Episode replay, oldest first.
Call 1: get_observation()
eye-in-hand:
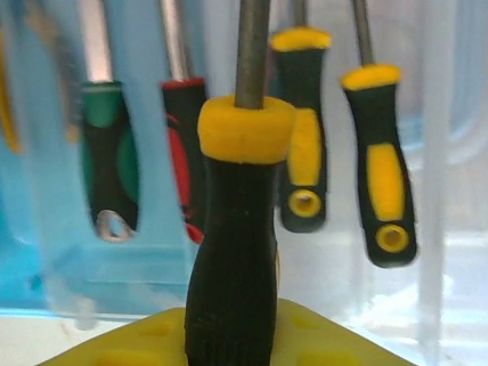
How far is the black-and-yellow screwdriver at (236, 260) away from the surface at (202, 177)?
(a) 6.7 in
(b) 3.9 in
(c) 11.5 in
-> b
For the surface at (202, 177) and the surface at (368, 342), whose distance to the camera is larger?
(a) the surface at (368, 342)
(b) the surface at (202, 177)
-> b
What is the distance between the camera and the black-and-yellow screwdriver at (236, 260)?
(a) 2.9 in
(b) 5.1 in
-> a
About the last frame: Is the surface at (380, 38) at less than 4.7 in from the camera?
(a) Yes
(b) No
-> b
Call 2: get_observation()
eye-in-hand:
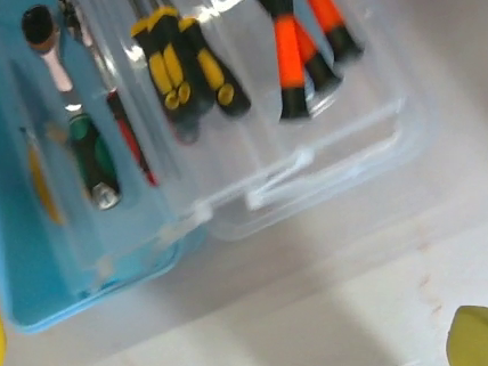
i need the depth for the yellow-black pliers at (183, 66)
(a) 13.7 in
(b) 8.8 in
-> b
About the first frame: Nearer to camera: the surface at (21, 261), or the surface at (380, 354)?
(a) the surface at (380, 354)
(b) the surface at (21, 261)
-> a
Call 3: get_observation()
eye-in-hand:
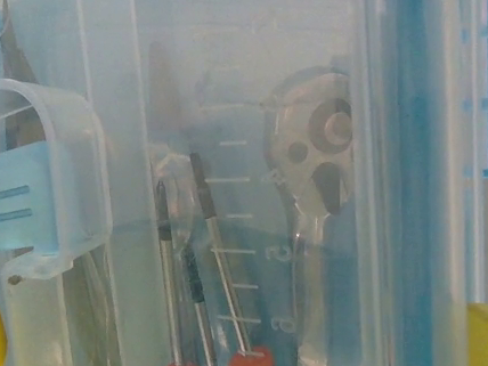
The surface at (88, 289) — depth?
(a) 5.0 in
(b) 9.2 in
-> b
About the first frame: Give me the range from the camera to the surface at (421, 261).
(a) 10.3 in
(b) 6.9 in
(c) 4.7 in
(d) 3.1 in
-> a
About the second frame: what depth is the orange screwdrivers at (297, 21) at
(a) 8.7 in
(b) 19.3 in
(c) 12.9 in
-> a
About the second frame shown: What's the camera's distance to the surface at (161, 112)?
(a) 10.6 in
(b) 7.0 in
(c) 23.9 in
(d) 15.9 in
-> a
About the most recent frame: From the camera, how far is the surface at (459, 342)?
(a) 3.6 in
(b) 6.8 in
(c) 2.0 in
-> a
